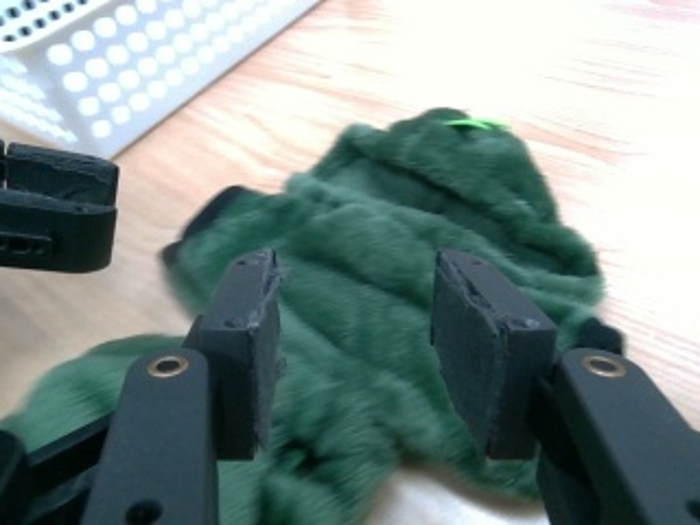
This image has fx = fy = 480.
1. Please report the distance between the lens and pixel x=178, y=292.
213 millimeters.
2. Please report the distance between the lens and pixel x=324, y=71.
323 millimeters.
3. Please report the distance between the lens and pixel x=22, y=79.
240 millimeters.
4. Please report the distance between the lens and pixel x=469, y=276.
92 millimeters.
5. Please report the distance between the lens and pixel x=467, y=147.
198 millimeters.
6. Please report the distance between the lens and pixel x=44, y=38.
223 millimeters.
